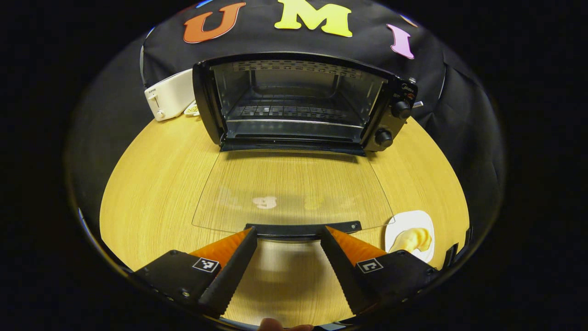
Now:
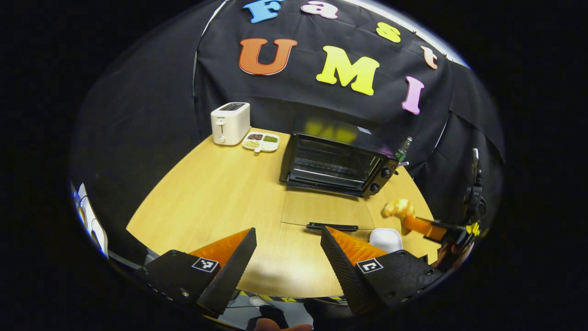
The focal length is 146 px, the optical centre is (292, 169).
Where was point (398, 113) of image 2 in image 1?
[389, 56]
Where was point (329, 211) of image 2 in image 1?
[304, 186]
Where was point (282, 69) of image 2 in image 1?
[231, 28]
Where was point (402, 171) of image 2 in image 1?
[411, 120]
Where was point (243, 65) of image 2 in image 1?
[188, 39]
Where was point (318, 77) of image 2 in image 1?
[277, 25]
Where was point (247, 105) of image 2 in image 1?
[188, 70]
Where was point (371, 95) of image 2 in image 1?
[351, 37]
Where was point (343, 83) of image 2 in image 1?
[311, 27]
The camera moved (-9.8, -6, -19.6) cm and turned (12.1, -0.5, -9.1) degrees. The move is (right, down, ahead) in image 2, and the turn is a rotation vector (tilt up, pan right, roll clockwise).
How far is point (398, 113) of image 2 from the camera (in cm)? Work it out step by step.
Match in image 1: (389, 56)
Lens distortion: too large to triangulate
Depth ~ 68.2 cm
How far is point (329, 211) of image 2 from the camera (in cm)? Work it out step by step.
Match in image 1: (304, 186)
Lens distortion: too large to triangulate
Depth ~ 40.6 cm
